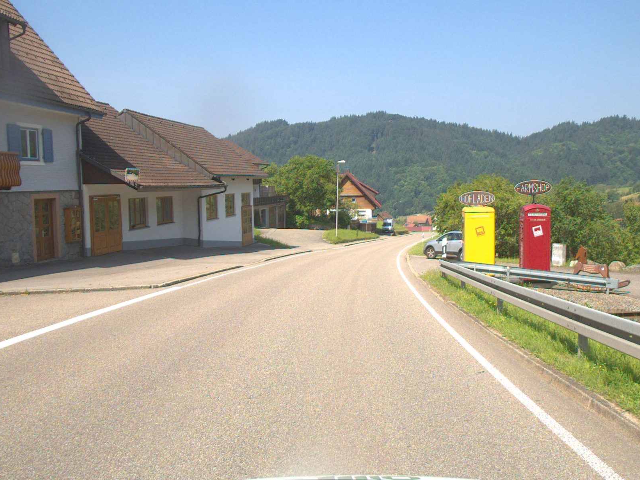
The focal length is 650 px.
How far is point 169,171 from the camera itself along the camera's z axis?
34.7 metres

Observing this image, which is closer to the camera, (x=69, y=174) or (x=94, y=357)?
(x=94, y=357)

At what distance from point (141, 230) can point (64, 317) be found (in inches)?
904

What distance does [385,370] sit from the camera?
7423mm

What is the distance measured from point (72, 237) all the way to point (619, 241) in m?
33.1

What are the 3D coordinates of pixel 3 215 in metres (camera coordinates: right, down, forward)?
(-11.06, -0.80, 22.81)

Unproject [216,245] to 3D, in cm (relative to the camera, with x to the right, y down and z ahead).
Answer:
(-672, 35, 4202)

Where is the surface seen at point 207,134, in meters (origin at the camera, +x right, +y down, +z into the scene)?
(-9.08, -8.18, 52.50)

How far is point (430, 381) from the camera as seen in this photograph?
273 inches

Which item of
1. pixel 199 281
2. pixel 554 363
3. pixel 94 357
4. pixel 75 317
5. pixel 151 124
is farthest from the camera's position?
pixel 151 124

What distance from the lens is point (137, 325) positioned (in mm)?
10653

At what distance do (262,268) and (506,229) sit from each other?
25.8m

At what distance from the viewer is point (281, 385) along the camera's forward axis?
22.2 feet

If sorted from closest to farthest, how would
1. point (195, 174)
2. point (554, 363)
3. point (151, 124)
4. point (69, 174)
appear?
point (554, 363)
point (69, 174)
point (195, 174)
point (151, 124)

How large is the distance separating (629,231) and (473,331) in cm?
3564

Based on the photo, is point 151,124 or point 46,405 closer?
point 46,405

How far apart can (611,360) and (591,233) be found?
121ft

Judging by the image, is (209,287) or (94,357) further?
(209,287)

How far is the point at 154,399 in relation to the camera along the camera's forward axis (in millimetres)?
6118

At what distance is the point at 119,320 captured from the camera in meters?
11.2

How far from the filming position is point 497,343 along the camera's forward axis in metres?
9.27

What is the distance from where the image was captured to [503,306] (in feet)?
36.8

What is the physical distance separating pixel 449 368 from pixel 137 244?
2799 cm
